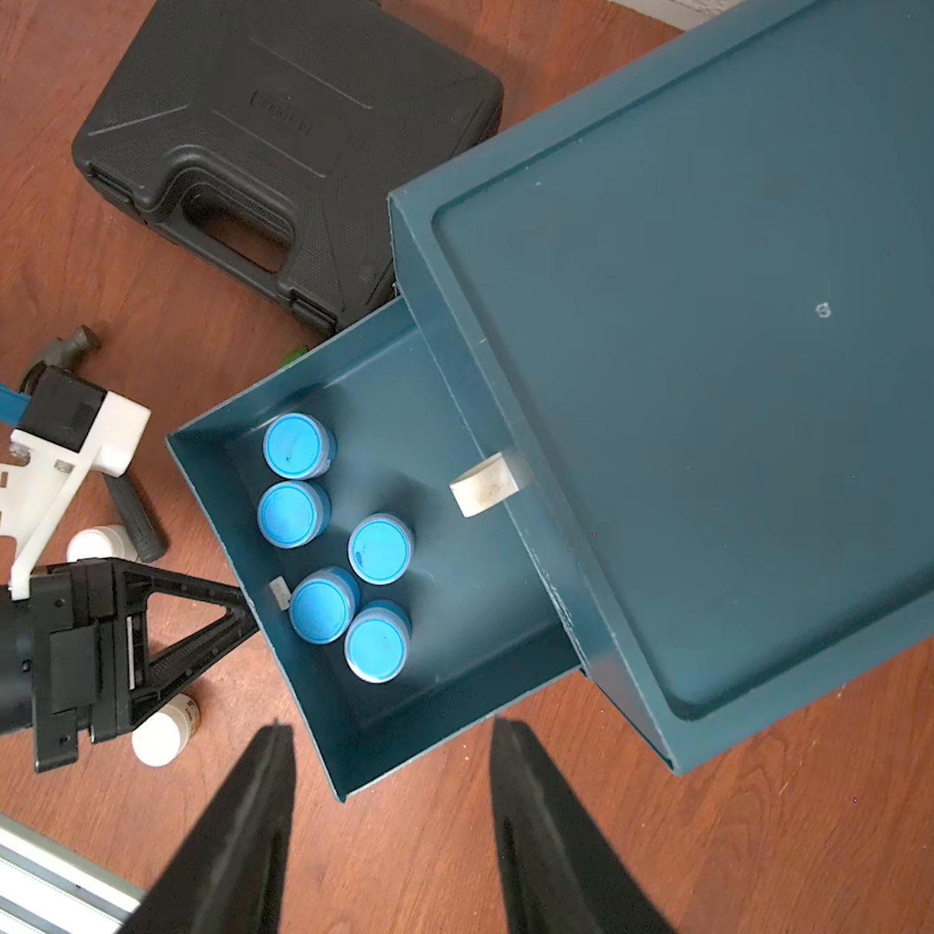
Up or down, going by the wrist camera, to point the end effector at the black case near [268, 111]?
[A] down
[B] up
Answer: B
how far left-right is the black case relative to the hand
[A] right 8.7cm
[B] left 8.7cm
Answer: B
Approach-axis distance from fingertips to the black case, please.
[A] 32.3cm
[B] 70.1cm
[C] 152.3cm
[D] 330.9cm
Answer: A
